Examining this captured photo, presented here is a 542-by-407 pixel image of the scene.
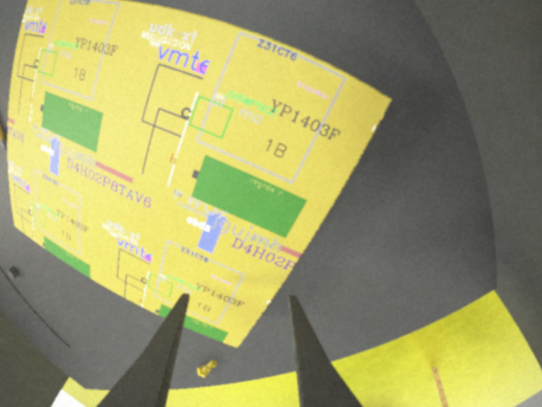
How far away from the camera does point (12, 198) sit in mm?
149

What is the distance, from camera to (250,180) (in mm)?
126

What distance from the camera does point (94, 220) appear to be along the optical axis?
147 mm

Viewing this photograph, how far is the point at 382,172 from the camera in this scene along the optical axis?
0.509ft

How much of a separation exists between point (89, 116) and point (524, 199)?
0.25 metres

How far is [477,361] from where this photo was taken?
1219mm

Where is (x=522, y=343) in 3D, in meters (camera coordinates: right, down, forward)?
(1.861, 0.993, 1.145)

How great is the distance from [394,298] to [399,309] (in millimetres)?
16

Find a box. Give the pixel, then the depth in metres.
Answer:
(176, 153), 0.123 metres

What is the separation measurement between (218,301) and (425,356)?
160.5 cm

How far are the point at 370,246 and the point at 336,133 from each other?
9.8 centimetres

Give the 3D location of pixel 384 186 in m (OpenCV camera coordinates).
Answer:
(0.071, -0.011, 0.159)

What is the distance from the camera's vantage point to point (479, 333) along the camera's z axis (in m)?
1.09

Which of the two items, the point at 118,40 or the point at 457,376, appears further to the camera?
the point at 457,376

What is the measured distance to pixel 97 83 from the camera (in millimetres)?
110

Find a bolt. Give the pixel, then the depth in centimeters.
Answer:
(205, 370), 25.5 centimeters

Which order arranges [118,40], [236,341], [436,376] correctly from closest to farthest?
[118,40] < [236,341] < [436,376]

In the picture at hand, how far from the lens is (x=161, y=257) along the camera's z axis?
0.498ft

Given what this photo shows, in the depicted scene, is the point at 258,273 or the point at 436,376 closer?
the point at 258,273
